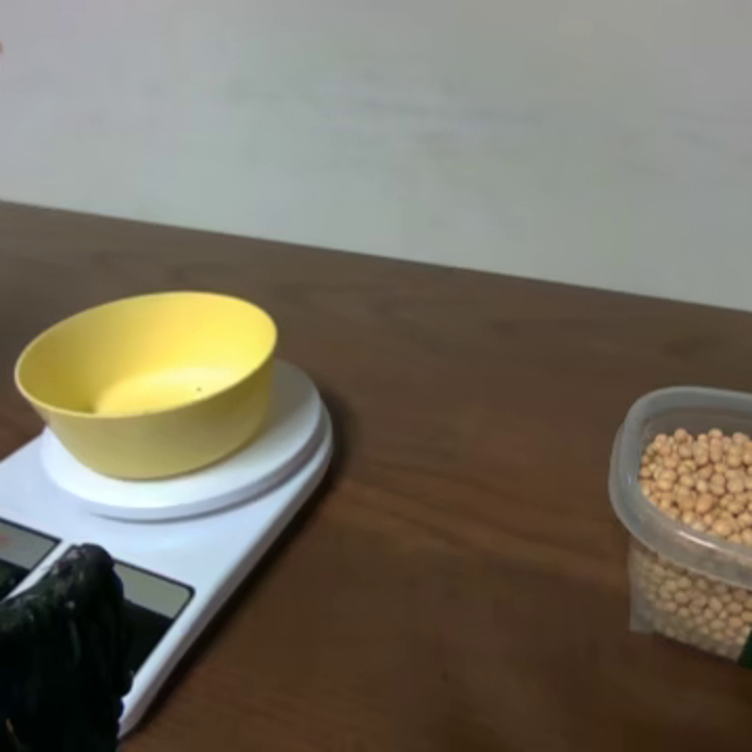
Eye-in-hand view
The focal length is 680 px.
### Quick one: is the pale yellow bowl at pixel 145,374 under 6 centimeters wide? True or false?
False

